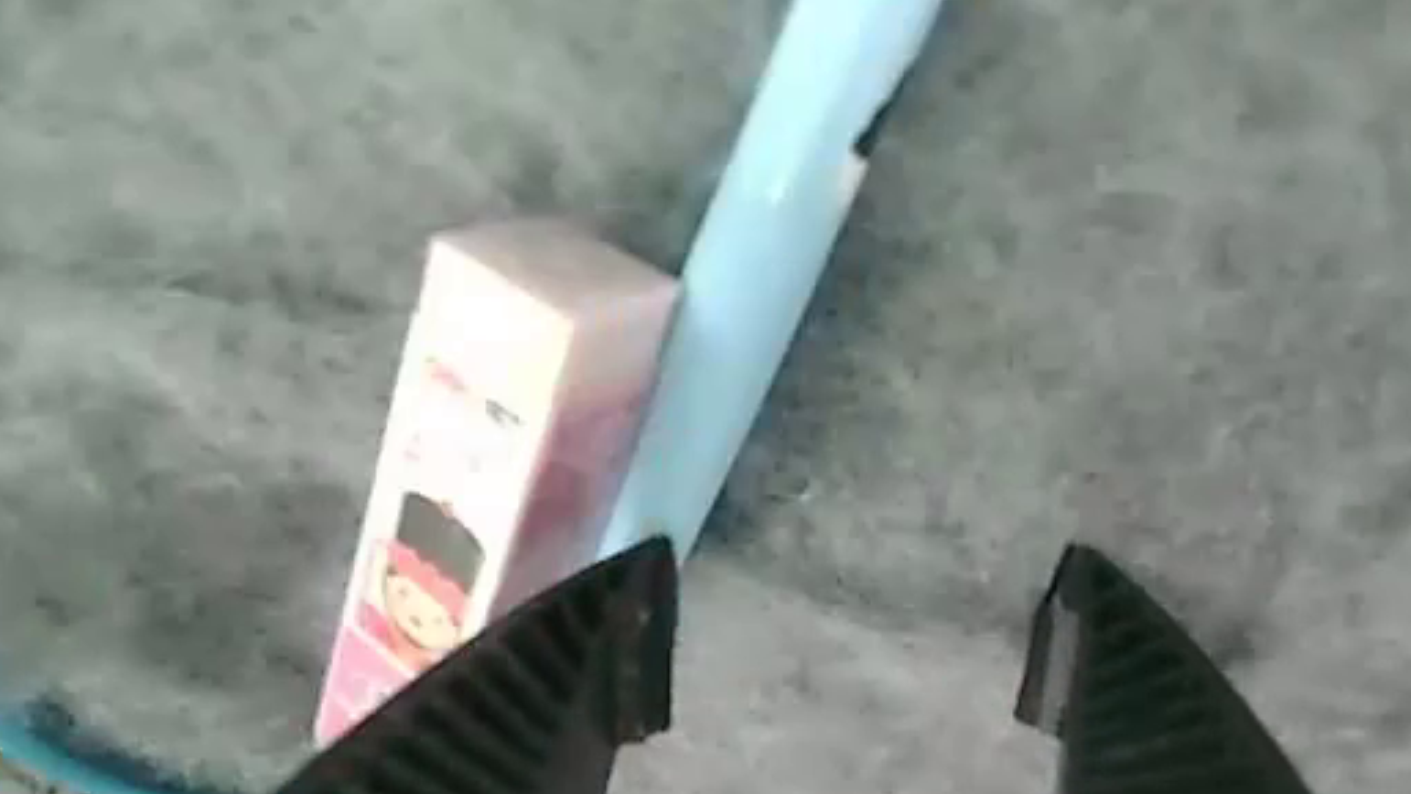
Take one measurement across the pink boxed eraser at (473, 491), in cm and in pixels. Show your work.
Real span ≈ 2.1 cm
Edges: (377, 468), (596, 521)
Span in pixels = √((596 - 377)² + (521 - 468)²) = 225 px
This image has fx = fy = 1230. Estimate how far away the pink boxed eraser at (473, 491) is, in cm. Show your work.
Distance from the camera = focal length · real span / span in pixels = 1230 · 2.1 / 225 = 11.5 cm
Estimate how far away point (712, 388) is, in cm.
11.1
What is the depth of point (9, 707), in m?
0.141
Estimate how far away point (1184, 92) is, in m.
0.103
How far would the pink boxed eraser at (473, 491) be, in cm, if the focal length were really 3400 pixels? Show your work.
Distance from the camera = focal length · real span / span in pixels = 3400 · 2.1 / 225 = 31.7 cm
